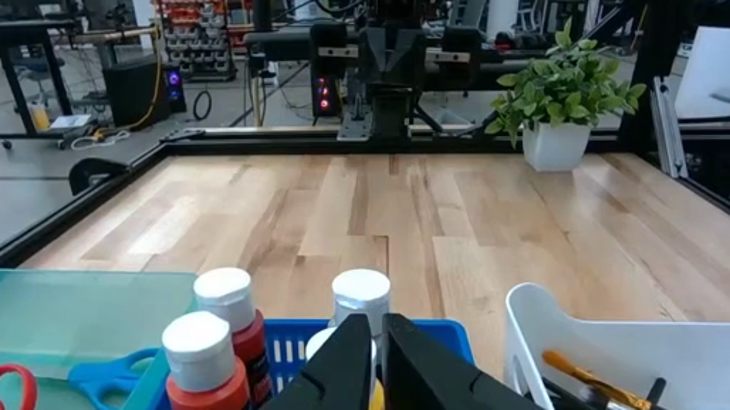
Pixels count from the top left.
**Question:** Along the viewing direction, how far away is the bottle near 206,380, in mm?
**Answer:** Approx. 180 mm.

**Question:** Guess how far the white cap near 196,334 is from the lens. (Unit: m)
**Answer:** Approx. 0.183 m.

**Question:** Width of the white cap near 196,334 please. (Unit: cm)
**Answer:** Approx. 2.4 cm.

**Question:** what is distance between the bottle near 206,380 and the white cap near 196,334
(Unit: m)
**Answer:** Approx. 0.019 m.

